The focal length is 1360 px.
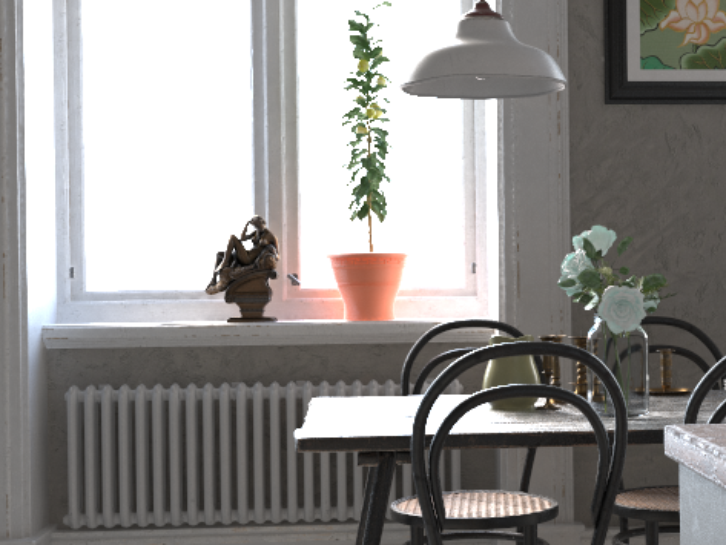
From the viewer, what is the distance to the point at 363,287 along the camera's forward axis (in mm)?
4137

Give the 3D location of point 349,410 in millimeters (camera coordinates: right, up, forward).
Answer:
(-31, -321, 3172)

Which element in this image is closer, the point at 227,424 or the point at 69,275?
the point at 227,424

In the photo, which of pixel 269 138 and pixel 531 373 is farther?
pixel 269 138

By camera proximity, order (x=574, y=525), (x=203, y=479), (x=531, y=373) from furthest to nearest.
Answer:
(x=203, y=479) → (x=574, y=525) → (x=531, y=373)

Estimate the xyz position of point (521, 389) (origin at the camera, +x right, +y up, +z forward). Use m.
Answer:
(0.28, -0.21, 2.41)

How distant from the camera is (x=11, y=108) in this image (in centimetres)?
396

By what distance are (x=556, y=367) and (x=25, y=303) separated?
162 centimetres

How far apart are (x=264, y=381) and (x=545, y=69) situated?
1.64 m

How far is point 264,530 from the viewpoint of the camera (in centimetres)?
413

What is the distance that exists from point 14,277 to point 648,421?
1.98 m

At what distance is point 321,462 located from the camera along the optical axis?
4080mm

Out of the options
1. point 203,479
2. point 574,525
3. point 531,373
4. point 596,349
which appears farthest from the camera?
point 203,479

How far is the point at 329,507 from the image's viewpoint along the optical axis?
13.4 ft

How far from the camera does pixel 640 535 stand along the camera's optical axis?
145 inches

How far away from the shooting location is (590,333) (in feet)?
9.48

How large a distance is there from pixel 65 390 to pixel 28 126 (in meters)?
0.80

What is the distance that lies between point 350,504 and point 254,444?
1.18 feet

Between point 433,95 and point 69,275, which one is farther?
point 69,275

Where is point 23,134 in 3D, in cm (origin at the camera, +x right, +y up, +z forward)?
(-96, 39, 398)

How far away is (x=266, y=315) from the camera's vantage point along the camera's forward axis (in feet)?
14.2

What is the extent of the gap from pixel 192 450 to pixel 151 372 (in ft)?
0.93

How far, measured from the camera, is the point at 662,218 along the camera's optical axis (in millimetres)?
3965
